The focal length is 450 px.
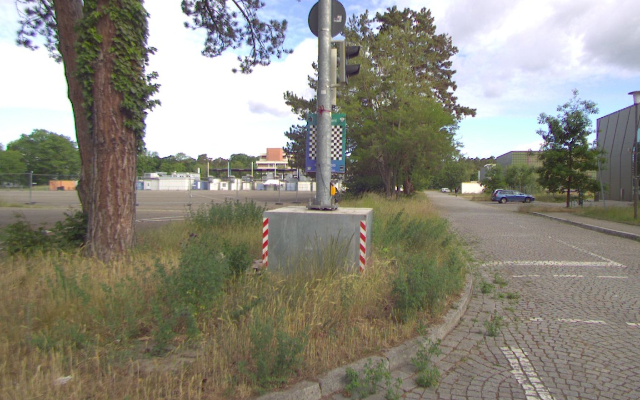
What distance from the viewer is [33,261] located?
5878mm

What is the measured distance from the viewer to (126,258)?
673 centimetres

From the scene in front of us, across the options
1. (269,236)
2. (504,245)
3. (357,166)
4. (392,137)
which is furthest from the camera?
(357,166)

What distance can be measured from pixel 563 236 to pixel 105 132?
42.1ft

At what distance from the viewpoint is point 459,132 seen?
3746cm

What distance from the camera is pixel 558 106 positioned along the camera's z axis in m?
30.7

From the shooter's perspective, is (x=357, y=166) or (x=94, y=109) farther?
(x=357, y=166)

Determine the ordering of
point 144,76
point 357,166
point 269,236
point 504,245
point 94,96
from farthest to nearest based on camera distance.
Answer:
point 357,166 > point 504,245 > point 144,76 > point 94,96 > point 269,236

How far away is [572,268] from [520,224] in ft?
33.4

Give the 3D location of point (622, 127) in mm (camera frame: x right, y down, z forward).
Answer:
(33800, -7774, 48965)

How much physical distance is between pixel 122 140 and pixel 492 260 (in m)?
7.54

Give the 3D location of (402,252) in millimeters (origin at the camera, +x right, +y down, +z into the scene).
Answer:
(1170, 710, 6411)

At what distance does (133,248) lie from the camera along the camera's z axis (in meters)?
6.68

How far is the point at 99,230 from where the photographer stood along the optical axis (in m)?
6.74

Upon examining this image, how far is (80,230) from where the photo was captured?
763 cm

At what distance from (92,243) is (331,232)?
3.59m

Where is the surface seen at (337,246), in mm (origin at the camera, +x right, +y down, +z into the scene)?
(233, 571, 5810)

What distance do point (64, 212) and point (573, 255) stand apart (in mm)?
10178

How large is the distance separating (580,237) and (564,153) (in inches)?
676

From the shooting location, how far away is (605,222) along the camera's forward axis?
19.3 m

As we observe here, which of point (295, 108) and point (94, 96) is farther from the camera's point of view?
point (295, 108)

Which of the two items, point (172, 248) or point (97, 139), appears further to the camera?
point (172, 248)

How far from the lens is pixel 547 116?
1206 inches
